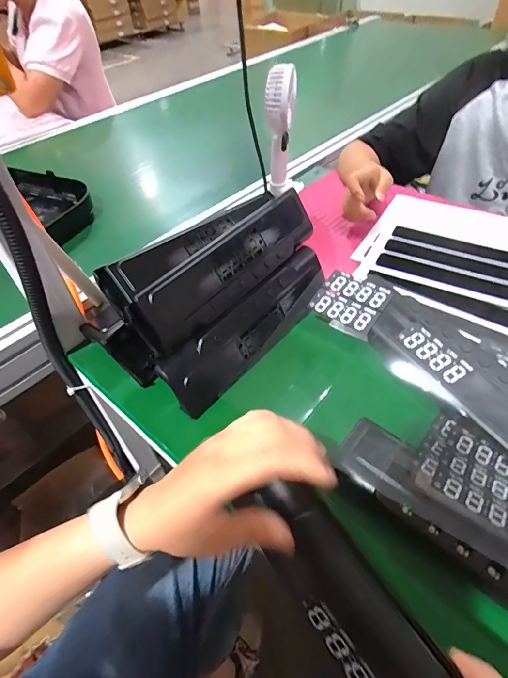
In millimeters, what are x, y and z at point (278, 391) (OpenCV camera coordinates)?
(27, 57, 426)

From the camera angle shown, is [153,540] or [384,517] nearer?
[153,540]

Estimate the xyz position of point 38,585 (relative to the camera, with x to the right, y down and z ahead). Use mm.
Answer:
(-163, 187, 291)

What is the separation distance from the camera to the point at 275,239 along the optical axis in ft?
1.484

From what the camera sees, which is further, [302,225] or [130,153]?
[130,153]

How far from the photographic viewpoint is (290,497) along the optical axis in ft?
0.836

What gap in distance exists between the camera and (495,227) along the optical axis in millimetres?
587

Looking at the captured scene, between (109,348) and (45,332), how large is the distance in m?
0.103

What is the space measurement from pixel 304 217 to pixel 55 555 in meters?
0.423

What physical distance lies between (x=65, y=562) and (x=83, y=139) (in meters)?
1.068

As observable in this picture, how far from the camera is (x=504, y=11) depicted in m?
1.915

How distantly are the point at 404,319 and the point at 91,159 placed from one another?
101.6 centimetres

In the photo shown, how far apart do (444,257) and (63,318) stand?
20.02 inches

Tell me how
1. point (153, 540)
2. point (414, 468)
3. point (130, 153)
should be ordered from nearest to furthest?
point (153, 540) → point (414, 468) → point (130, 153)

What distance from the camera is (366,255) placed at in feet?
1.802

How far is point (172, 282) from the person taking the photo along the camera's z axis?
376 mm

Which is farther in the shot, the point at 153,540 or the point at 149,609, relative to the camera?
the point at 149,609

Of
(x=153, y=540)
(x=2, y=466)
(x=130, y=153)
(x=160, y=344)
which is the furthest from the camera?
(x=130, y=153)

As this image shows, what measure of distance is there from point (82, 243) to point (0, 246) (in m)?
0.286

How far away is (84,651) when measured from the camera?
0.431 meters

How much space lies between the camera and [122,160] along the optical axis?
1.127 m

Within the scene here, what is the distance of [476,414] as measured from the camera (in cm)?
35.9

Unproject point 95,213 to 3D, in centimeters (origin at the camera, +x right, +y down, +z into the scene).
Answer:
(-28.7, -22.8, 68.4)
